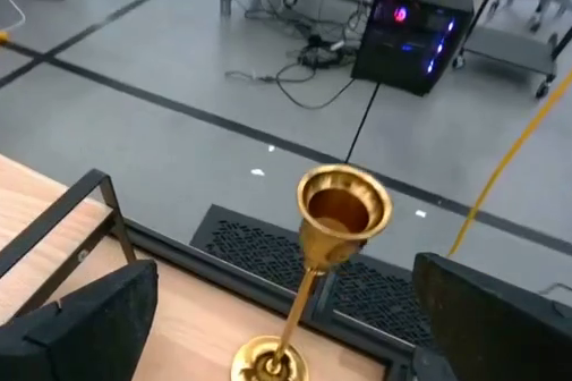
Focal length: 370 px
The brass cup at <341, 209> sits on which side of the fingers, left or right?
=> The brass cup at <341, 209>? right.
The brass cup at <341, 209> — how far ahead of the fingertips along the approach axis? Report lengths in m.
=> About 0.033 m.
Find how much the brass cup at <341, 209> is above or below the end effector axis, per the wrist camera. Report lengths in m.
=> Move 0.006 m up.
